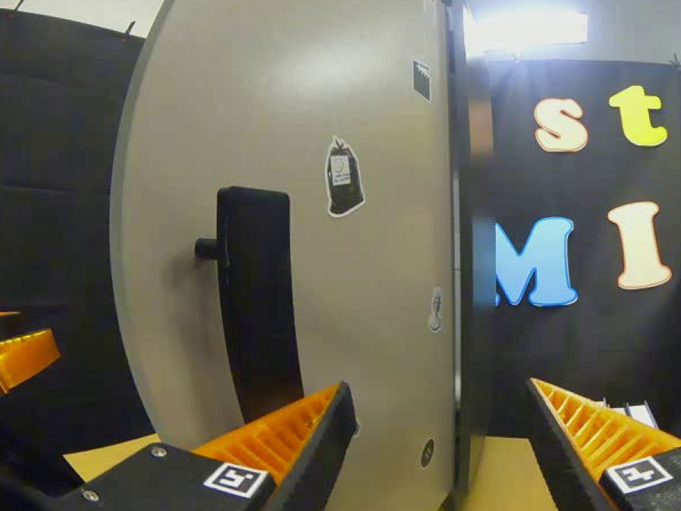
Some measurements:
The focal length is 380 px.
Input: State how much farther from the camera point column 576, row 62 is than point column 259, row 40.
Output: by 0.825 m
Input: Distance between point column 663, row 174 and point column 259, row 40 please
Output: Looks like 1.175 m.
Input: Taking 1.5 m as the threshold, is point column 522, row 237 beyond it from the camera?
Output: no
Input: Give the depth of point column 321, row 311 relative to the camera.
Output: 0.219 m or so.
